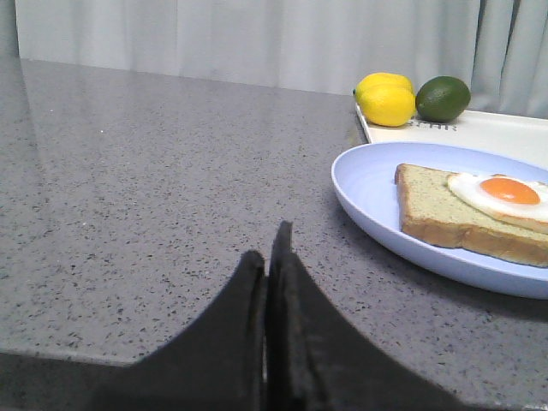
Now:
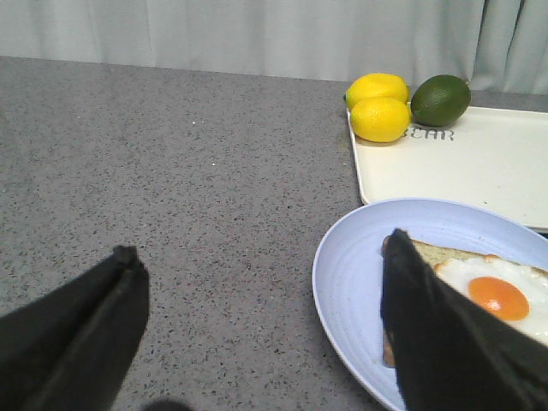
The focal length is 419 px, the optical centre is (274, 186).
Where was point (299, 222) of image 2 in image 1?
[314, 164]
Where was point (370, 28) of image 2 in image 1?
[375, 47]
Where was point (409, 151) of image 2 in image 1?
[415, 134]
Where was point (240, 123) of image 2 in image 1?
[256, 110]
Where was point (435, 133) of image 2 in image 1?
[439, 126]
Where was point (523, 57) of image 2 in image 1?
[516, 78]
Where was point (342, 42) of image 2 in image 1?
[351, 59]
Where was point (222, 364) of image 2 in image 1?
[244, 235]
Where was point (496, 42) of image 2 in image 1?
[490, 62]
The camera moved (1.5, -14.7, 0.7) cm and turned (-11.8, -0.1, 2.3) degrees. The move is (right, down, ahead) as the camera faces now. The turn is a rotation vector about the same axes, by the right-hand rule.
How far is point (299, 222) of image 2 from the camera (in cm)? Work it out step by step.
In image 1: (314, 164)
Lens distortion: small
Corrected for the turn = (314, 164) rotated by (11.8, 0.1, -2.3) degrees = (313, 74)
Shift in y = 74 - 222 = -148 px
Pixels from centre = 74 - 186 = -112 px
Depth = (focal length × move down - pixels from centre × move ahead) / shift = (419 × (-14.7) - (-112) × 0.7) / (-148) = (-6159.3 - (-78.4)) / (-148) = -6080.9 / (-148) = 41.1 cm
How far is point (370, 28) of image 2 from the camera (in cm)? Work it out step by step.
In image 1: (375, 47)
Lens distortion: small
Corrected for the turn = (375, 47) rotated by (11.8, 0.1, -2.3) degrees = (378, -62)
Shift in y = -62 - 28 = -90 px
Pixels from centre = -62 - 186 = -248 px
Depth = (focal length × move down - pixels from centre × move ahead) / shift = (419 × (-14.7) - (-248) × 0.7) / (-90) = (-6159.3 - (-173.6)) / (-90) = -5985.7 / (-90) = 66.5 cm
